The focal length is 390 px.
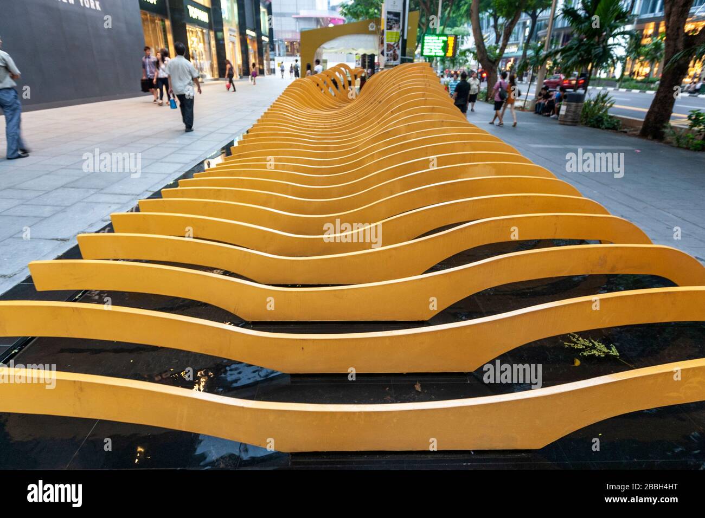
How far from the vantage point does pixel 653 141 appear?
1027 centimetres

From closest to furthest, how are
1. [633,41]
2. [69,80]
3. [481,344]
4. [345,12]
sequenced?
[481,344]
[69,80]
[633,41]
[345,12]

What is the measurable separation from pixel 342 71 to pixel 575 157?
6.19 m

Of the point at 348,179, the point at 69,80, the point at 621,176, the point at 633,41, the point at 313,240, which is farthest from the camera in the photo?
the point at 633,41

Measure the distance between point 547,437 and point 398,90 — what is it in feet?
14.6

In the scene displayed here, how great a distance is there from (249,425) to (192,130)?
914 centimetres

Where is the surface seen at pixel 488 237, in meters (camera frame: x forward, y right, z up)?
(2.12, 0.74, 0.12)

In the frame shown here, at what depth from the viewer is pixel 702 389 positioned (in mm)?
1439

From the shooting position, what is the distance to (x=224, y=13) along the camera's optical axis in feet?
86.7

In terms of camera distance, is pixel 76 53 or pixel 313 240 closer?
pixel 313 240

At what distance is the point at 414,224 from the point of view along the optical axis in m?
2.33

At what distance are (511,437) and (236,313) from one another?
1397 mm

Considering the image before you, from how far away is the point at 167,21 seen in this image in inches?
770

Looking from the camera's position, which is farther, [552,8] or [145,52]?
[552,8]

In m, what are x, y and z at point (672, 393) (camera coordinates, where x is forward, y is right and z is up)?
(1.42, 1.16, -0.49)

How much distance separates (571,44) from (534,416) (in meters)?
15.2

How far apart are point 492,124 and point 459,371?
13.1 m

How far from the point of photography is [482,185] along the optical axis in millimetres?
2510

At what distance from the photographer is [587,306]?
5.47 feet

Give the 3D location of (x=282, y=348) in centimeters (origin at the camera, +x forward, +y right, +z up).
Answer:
(172, -31, -39)

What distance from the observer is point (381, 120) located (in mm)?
4344

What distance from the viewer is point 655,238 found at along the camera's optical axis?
4.16m

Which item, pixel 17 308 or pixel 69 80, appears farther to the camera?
pixel 69 80
